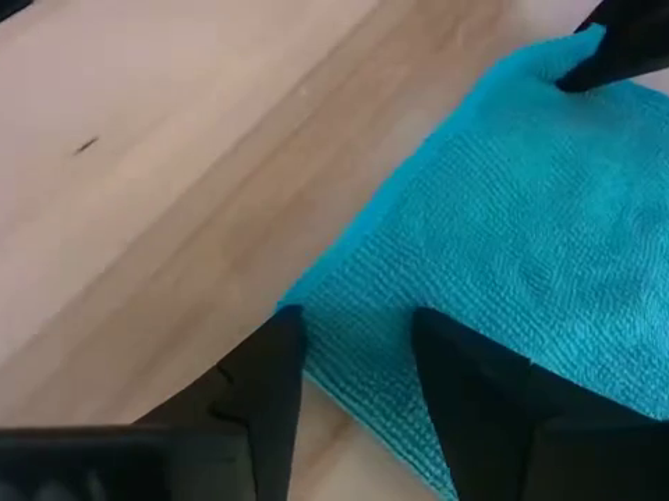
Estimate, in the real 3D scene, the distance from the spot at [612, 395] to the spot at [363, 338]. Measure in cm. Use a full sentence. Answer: The spot at [612, 395] and the spot at [363, 338] are 6.2 cm apart.
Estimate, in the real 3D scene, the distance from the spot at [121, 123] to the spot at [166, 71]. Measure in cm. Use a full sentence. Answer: The spot at [121, 123] and the spot at [166, 71] are 1.7 cm apart.
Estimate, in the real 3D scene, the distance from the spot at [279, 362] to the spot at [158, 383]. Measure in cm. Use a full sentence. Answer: The spot at [279, 362] and the spot at [158, 383] are 3.1 cm apart.
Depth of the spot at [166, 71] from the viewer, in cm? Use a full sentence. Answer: The photo places the spot at [166, 71] at a depth of 10.6 cm.
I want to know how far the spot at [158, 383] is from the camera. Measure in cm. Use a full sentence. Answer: Measured from the camera, the spot at [158, 383] is 9.0 cm away.
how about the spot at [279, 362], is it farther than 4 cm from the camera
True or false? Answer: true
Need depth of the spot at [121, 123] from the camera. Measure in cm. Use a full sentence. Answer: The camera is separated from the spot at [121, 123] by 10.1 cm.
